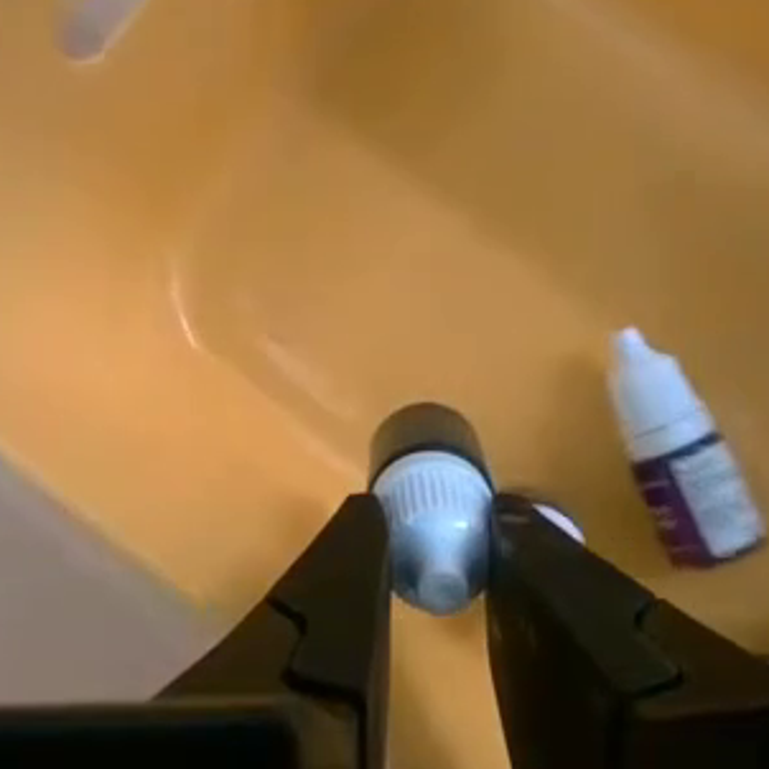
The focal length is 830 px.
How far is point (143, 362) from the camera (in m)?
0.165
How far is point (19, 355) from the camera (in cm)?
12.9
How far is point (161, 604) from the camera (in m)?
0.187
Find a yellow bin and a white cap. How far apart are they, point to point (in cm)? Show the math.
Yellow bin: at (431, 146), depth ~ 17.8 cm
White cap: at (663, 413), depth ~ 15.6 cm
Offset in the image plane ~ 7.1 cm
Depth offset = 17.8 - 15.6 = 2.2 cm
Total distance = sqrt(offset in the image plane**2 + depth offset**2) = sqrt(7.1**2 + 2.2**2) = 7.4 cm
